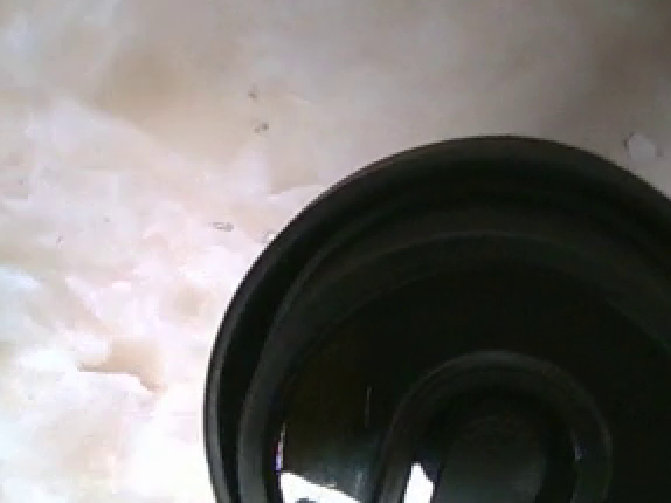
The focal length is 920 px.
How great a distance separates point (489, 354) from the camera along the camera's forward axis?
116 mm

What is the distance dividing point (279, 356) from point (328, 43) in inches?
5.55

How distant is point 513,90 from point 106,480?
16.5 cm

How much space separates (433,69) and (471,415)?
13.9 centimetres

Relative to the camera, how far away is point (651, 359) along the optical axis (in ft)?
0.371

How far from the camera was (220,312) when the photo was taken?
0.264 m

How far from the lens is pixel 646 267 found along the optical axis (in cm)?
11.5

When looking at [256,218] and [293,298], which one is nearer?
[293,298]

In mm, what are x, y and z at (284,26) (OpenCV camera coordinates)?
(-13, -60, 250)

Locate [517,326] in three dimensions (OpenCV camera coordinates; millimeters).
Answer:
(23, 10, 115)

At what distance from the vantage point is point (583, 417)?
0.377 feet

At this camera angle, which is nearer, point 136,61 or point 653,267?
point 653,267

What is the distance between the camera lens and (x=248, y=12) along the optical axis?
252mm

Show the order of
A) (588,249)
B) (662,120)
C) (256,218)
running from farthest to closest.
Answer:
1. (256,218)
2. (662,120)
3. (588,249)

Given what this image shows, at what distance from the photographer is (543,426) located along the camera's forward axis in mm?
117

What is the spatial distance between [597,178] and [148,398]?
0.607ft

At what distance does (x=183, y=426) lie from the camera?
10.71 inches

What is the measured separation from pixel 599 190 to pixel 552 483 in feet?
0.129

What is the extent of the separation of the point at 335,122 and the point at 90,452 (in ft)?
0.407

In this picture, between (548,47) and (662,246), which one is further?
(548,47)

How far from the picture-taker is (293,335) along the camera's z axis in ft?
0.404

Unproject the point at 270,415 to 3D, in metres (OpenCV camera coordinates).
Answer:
(-0.009, 0.022, 0.125)

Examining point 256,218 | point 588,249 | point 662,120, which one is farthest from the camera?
point 256,218
